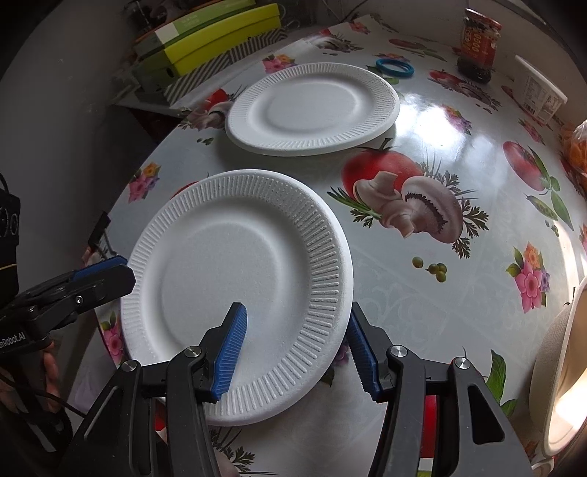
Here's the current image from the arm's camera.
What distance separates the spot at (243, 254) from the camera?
143 mm

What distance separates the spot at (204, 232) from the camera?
157 mm

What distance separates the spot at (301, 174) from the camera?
168 mm

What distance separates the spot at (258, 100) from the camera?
212 mm

